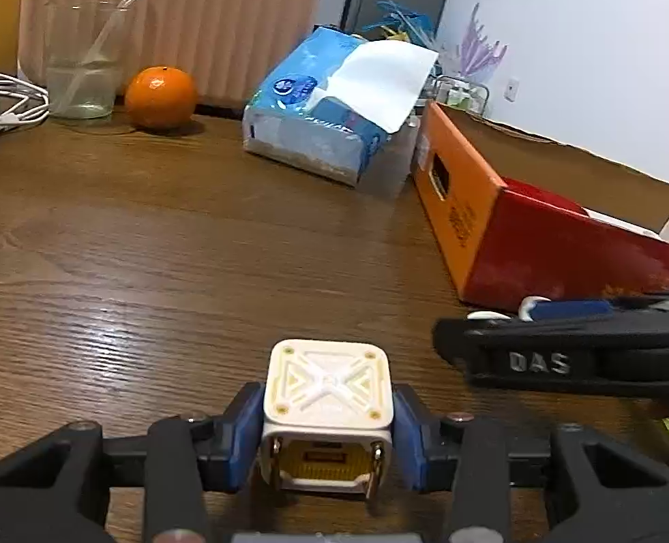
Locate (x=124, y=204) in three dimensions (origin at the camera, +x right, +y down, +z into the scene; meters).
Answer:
(-0.129, -0.041, 0.294)

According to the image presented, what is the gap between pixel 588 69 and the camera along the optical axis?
4.501ft

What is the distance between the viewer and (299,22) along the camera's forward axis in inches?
17.56

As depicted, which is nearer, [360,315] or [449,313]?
[360,315]

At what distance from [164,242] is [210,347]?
8.6 cm

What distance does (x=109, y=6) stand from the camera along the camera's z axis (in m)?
0.380

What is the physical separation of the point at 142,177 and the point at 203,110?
183 mm

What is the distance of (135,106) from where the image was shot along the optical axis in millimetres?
395

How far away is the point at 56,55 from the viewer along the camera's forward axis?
1.204ft

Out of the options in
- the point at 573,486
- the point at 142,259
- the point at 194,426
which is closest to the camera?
the point at 573,486

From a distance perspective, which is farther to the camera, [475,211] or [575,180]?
[575,180]

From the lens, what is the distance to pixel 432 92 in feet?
6.670

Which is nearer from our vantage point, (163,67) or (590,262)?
(590,262)

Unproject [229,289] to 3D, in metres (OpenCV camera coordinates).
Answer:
(-0.051, 0.009, 0.245)

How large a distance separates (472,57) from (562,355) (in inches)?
96.01

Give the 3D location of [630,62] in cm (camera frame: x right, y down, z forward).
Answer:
(83.5, -58.8, 117.4)

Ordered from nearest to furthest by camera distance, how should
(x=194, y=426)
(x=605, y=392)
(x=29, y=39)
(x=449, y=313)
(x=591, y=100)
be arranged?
(x=194, y=426) → (x=605, y=392) → (x=449, y=313) → (x=29, y=39) → (x=591, y=100)

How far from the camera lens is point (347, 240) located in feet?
1.044

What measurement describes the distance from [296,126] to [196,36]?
0.538 ft

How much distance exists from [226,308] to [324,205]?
0.145 metres

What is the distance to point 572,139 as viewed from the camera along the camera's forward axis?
1445 mm

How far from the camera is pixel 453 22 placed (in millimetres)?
2576

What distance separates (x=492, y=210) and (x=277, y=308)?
123 millimetres
